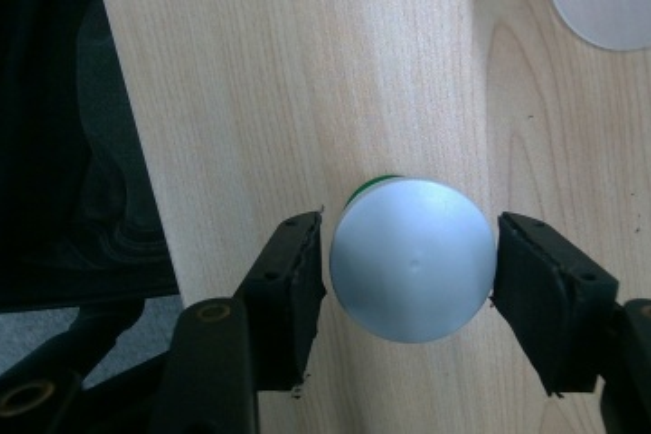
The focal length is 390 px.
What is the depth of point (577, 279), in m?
0.07
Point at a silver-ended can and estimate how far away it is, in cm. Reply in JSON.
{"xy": [411, 261], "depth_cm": 8.5}
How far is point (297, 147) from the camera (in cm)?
14.3
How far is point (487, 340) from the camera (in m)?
0.16
